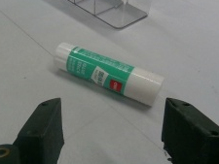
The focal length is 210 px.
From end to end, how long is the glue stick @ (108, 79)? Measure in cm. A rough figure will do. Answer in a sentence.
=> I'd guess 9 cm.
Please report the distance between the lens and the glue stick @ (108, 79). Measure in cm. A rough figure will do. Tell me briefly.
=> Depth: 17 cm.
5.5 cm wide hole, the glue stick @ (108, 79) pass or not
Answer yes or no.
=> Yes
